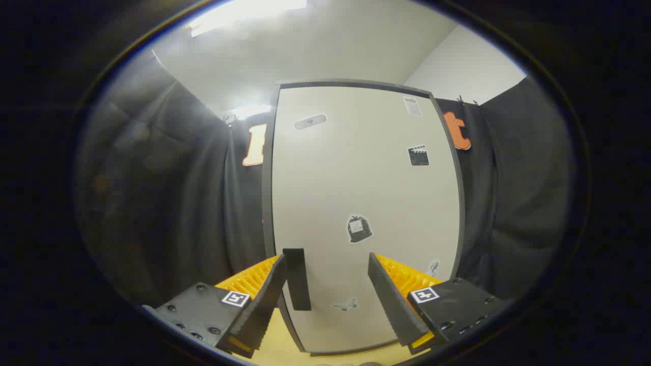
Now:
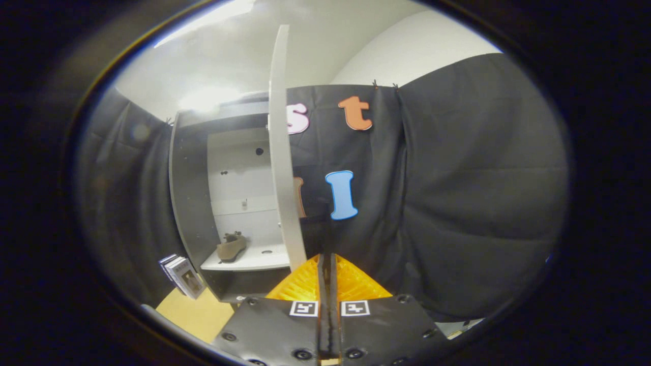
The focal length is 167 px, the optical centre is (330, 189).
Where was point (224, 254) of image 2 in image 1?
hidden
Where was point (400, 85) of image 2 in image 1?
[479, 103]
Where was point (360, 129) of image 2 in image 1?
[462, 148]
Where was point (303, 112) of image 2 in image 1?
hidden
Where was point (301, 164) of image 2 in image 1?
hidden
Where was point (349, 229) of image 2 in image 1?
hidden
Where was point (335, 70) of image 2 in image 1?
[404, 84]
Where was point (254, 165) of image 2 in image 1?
hidden
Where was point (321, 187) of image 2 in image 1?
hidden
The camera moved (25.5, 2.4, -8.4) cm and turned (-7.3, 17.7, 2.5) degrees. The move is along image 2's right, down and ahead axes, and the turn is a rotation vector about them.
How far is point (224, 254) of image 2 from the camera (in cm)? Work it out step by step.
In image 1: hidden, so can't triangulate
Depth by eye ≈ 43.1 cm
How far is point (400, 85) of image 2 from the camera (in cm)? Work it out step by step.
In image 1: (479, 103)
Lens distortion: too large to triangulate
Depth by eye ≈ 71.8 cm
